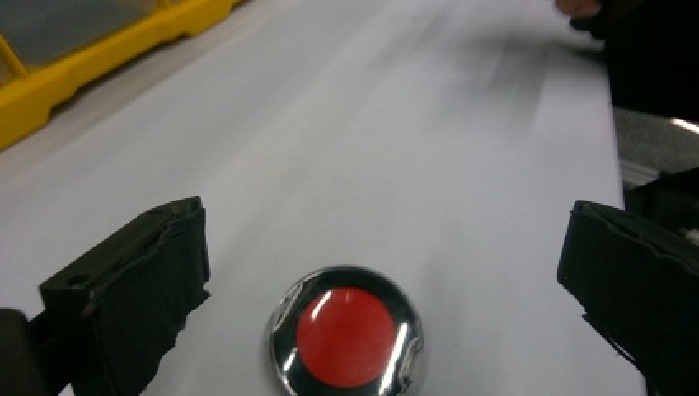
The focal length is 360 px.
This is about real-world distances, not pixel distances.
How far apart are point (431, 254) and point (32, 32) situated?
27.5cm

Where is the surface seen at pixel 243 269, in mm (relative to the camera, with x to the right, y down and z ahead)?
(-51, 34, 171)

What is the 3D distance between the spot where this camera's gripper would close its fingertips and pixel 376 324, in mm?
57

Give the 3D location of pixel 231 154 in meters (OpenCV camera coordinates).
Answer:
(-0.074, -0.027, 0.223)

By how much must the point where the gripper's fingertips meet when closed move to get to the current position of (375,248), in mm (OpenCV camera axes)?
(3, 18, 69)

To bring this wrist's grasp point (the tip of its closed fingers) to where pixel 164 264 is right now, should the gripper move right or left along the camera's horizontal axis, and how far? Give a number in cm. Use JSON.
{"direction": "left", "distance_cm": 4.7}

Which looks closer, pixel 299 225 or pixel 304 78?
pixel 299 225

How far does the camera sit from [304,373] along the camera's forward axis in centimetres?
13.5

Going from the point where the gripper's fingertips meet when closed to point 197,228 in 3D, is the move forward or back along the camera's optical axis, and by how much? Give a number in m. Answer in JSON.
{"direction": "back", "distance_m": 0.029}

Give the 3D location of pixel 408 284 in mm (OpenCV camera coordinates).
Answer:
(28, 41, 170)

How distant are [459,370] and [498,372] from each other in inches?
0.65

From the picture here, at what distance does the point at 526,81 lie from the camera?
0.293 metres

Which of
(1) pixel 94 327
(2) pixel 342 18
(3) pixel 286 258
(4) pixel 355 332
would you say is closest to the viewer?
(1) pixel 94 327

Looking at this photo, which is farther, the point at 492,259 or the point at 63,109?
the point at 63,109

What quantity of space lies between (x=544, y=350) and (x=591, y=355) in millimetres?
20

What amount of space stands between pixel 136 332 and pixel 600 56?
15.97 inches

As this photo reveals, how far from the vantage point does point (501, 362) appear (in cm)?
15.0

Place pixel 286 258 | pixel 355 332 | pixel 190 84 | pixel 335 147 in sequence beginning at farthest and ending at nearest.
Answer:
pixel 190 84, pixel 335 147, pixel 286 258, pixel 355 332

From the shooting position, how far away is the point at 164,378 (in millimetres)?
139

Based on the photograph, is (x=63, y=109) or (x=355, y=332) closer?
(x=355, y=332)

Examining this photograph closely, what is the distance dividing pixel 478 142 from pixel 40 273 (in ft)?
0.831

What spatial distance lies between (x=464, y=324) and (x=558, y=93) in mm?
220

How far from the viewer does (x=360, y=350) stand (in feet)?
0.464

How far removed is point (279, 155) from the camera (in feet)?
0.732

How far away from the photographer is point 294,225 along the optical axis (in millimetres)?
189

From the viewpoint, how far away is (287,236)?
0.185m

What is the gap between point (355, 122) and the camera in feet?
0.816
